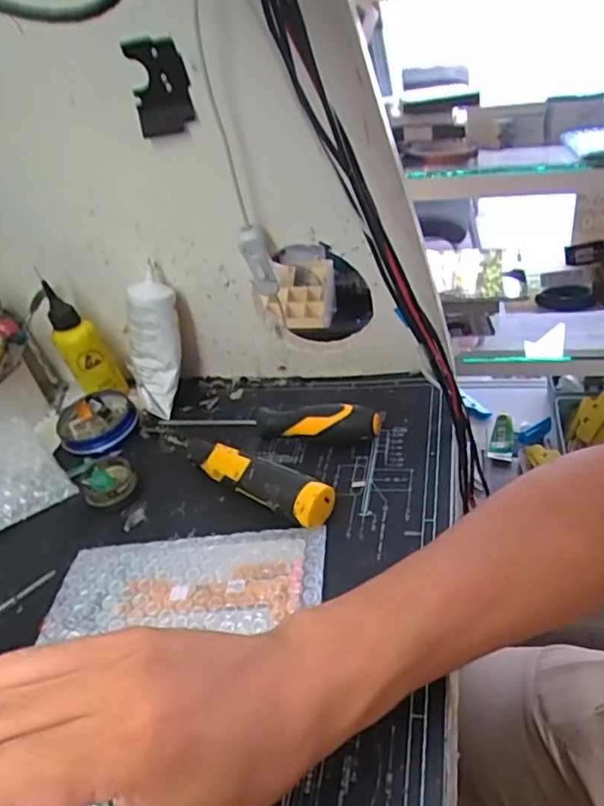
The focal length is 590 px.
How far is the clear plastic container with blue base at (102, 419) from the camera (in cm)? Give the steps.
Edges: (56, 422), (138, 422)
Actual size across the line of sight: about 7.0 cm
Apparent size = 138 - 56 = 82 px
Depth = focal length * actual size / apparent size = 590 * 7.0 / 82 = 50.4 cm
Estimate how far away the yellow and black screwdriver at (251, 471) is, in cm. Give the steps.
Edges: (143, 430), (332, 512)
Actual size across the line of sight: about 15.6 cm
Apparent size = sqrt((332 - 143)^2 + (512 - 430)^2) = 206 px
Depth = focal length * actual size / apparent size = 590 * 15.6 / 206 = 44.7 cm
